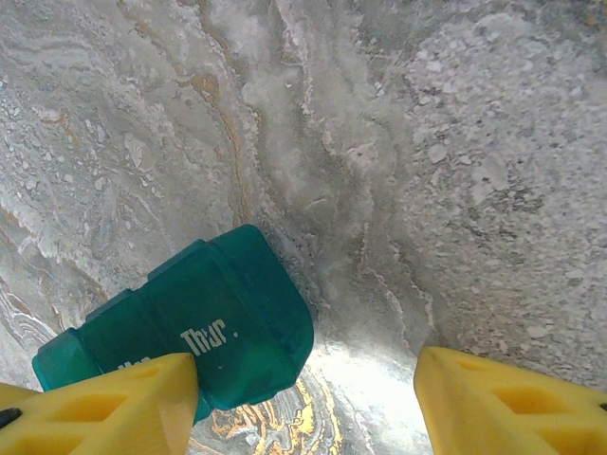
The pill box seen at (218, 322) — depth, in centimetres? 8.9 centimetres
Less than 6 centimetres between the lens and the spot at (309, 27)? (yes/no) no
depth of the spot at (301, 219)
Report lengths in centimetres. 10.0 centimetres
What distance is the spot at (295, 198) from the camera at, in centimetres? 10.0 centimetres
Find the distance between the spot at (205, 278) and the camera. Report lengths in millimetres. 89 millimetres
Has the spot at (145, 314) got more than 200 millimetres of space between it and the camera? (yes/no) no
